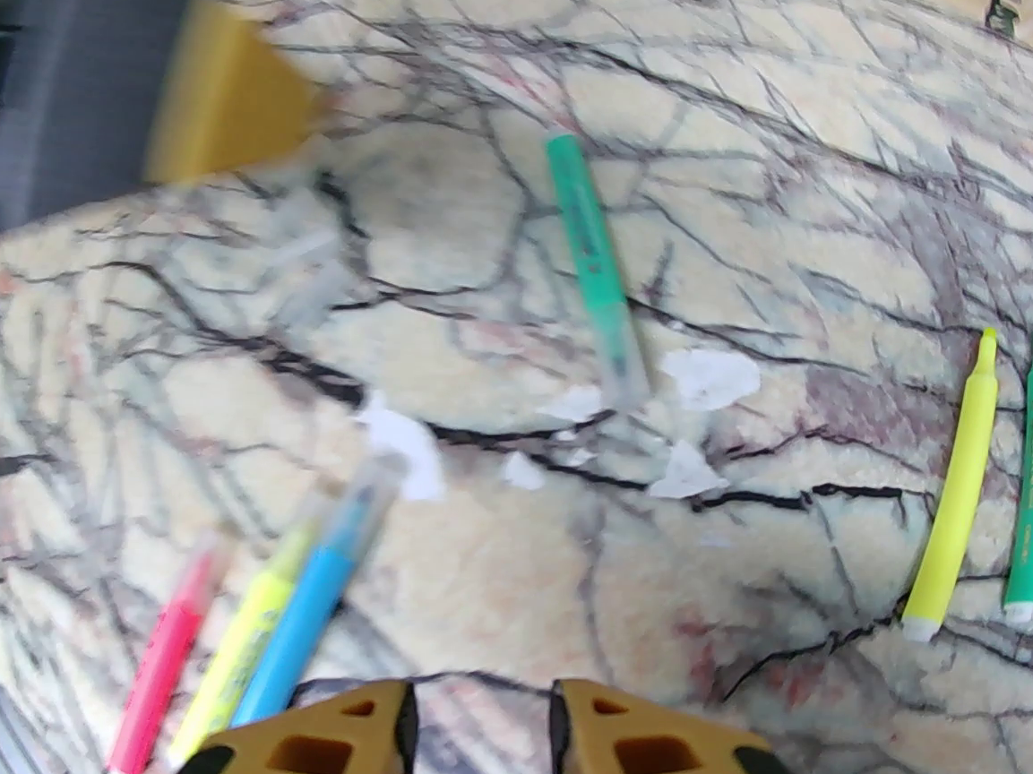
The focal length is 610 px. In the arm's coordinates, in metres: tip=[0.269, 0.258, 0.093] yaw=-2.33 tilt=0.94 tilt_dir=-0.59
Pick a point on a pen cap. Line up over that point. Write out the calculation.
Pen cap: at (210, 557)
Spot straight below the gripper: (564, 644)
Error right in the image: about -0.139 m
Error up in the image: about 0.027 m
Image right, in the arm's axes = (cos(yaw), sin(yaw)) = (cos(-2.33), sin(-2.33)) = (-0.688, -0.725)
Image up, in the arm's axes = (-sin(yaw), cos(yaw)) = (0.725, -0.688)
Move = error right * image right + error up * image up = -0.139 * (-0.688, -0.725) + 0.027 * (0.725, -0.688) = (0.115, 0.082) m
Goal = tip + move = (0.269, 0.258) + (0.115, 0.082) = (0.384, 0.340) m
Distance to move = sqrt(0.115^2 + 0.082^2) = 0.141 m
Lined up already (within 0.02 m)? 0.141 >= 0.02, so no
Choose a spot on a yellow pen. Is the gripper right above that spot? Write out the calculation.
Yellow pen: at (259, 614)
Spot straight below the gripper: (564, 644)
Error right in the image: about -0.107 m
Error up in the image: about 0.006 m
Image right, in the arm's axes = (cos(yaw), sin(yaw)) = (cos(-2.33), sin(-2.33)) = (-0.688, -0.725)
Image up, in the arm's axes = (-sin(yaw), cos(yaw)) = (0.725, -0.688)
Move = error right * image right + error up * image up = -0.107 * (-0.688, -0.725) + 0.006 * (0.725, -0.688) = (0.078, 0.073) m
Goal = tip + move = (0.269, 0.258) + (0.078, 0.073) = (0.347, 0.331) m
Distance to move = sqrt(0.078^2 + 0.073^2) = 0.107 m
Lined up (within 0.02 m)? 0.107 >= 0.02, so no
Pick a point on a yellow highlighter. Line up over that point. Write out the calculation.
Yellow highlighter: at (943, 554)
Spot straight below the gripper: (564, 644)
Error right in the image: about 0.130 m
Error up in the image: about 0.009 m
Image right, in the arm's axes = (cos(yaw), sin(yaw)) = (cos(-2.33), sin(-2.33)) = (-0.688, -0.725)
Image up, in the arm's axes = (-sin(yaw), cos(yaw)) = (0.725, -0.688)
Move = error right * image right + error up * image up = 0.130 * (-0.688, -0.725) + 0.009 * (0.725, -0.688) = (-0.083, -0.100) m
Goal = tip + move = (0.269, 0.258) + (-0.083, -0.100) = (0.186, 0.158) m
Distance to move = sqrt((-0.083)^2 + (-0.100)^2) = 0.130 m
Lined up already (within 0.02 m)? 0.130 >= 0.02, so no
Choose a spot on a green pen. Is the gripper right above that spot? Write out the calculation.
Green pen: at (617, 348)
Spot straight below the gripper: (564, 644)
Error right in the image: about 0.023 m
Error up in the image: about 0.103 m
Image right, in the arm's axes = (cos(yaw), sin(yaw)) = (cos(-2.33), sin(-2.33)) = (-0.688, -0.725)
Image up, in the arm's axes = (-sin(yaw), cos(yaw)) = (0.725, -0.688)
Move = error right * image right + error up * image up = 0.023 * (-0.688, -0.725) + 0.103 * (0.725, -0.688) = (0.059, -0.088) m
Goal = tip + move = (0.269, 0.258) + (0.059, -0.088) = (0.328, 0.170) m
Distance to move = sqrt(0.059^2 + (-0.088)^2) = 0.106 m
Lined up (within 0.02 m)? 0.106 >= 0.02, so no
